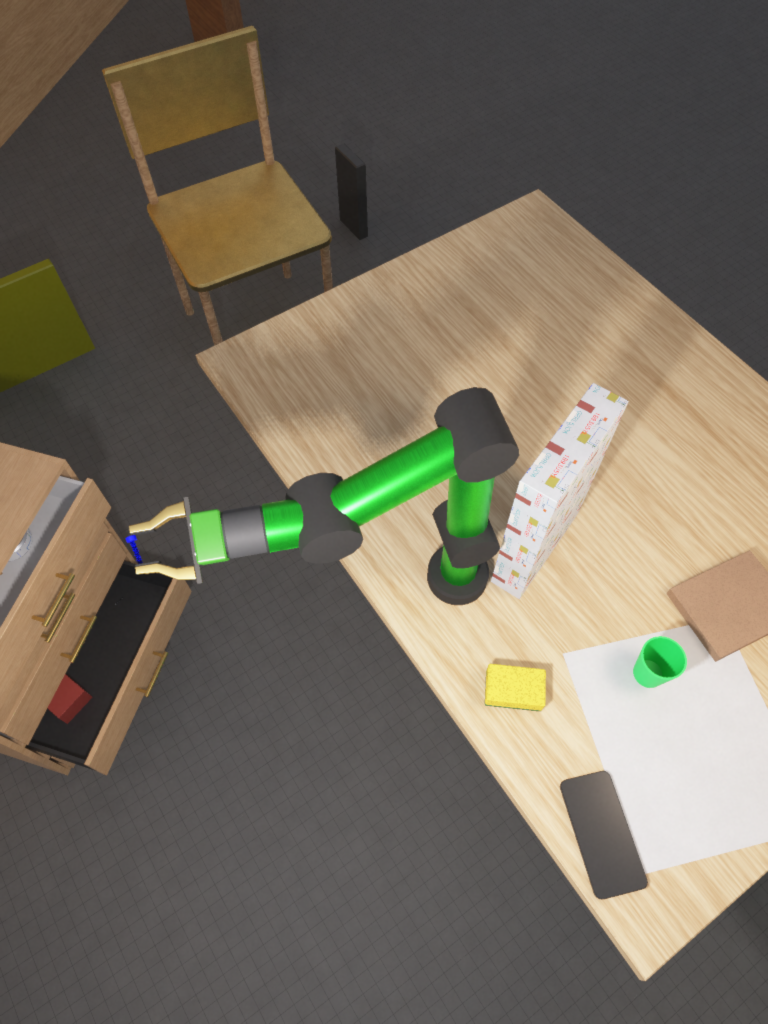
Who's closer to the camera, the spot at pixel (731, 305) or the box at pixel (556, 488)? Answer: Comparing the spot at pixel (731, 305) and the box at pixel (556, 488), the smaller distance from the camera belongs to the box at pixel (556, 488).
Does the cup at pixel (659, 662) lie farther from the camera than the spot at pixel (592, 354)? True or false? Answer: false
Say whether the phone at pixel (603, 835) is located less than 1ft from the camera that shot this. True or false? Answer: false
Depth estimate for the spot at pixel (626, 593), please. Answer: The spot at pixel (626, 593) appears at a camera distance of 4.0ft.
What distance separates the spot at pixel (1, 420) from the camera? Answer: The spot at pixel (1, 420) lies at roughly 7.9ft from the camera.
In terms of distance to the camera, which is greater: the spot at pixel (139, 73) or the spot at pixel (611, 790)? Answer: Of the spot at pixel (139, 73) and the spot at pixel (611, 790), the one farther from the camera is the spot at pixel (139, 73).
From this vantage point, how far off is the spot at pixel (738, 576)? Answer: Relative to the camera, the spot at pixel (738, 576) sits at a depth of 3.9ft.
